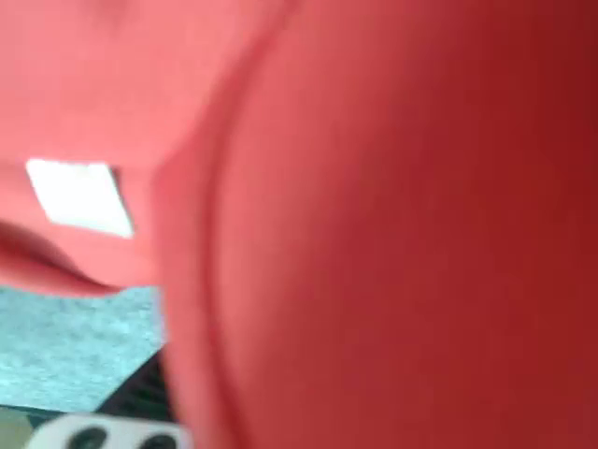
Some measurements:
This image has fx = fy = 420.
How much is the distance from pixel <135, 362> to pixel <135, 353> in centimetres? ~1.1 centimeters.
Measure the straight-line distance from pixel <33, 367> to pixel <69, 314>. In centimetres, please. ~6.8 centimeters.
How far is pixel <163, 434> from pixel <142, 316> in centimetres? ~8.1 centimeters.
